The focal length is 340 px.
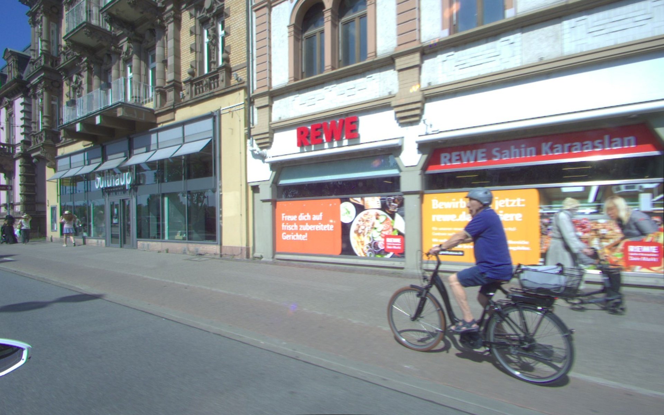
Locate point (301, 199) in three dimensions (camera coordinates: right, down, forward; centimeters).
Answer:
(-92, -41, 1011)

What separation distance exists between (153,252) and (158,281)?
599 centimetres

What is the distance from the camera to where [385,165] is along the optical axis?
867cm

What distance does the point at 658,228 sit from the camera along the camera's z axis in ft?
19.2

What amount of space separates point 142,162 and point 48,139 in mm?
11151

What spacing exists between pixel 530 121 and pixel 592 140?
45.0 inches

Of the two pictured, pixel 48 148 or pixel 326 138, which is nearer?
pixel 326 138

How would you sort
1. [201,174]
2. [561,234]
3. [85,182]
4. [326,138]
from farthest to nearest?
1. [85,182]
2. [201,174]
3. [326,138]
4. [561,234]

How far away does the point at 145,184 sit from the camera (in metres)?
14.5

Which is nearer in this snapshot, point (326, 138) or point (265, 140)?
point (326, 138)

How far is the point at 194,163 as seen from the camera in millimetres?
14637

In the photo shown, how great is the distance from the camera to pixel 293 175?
10327mm

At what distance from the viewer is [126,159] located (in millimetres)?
15113

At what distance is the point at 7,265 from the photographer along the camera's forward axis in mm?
10781

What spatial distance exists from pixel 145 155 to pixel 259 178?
622 centimetres

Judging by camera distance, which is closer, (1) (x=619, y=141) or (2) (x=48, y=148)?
(1) (x=619, y=141)

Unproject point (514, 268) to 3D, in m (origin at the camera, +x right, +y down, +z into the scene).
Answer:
(1.67, 0.48, 3.10)

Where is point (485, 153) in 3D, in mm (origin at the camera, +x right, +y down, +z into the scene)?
(3311, -1248, 7335)

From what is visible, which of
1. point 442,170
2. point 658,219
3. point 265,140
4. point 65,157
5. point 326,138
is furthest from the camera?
point 65,157

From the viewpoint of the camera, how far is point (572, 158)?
21.3 ft

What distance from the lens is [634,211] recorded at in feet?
19.8

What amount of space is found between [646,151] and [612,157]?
1.54 ft

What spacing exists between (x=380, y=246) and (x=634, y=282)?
4910mm
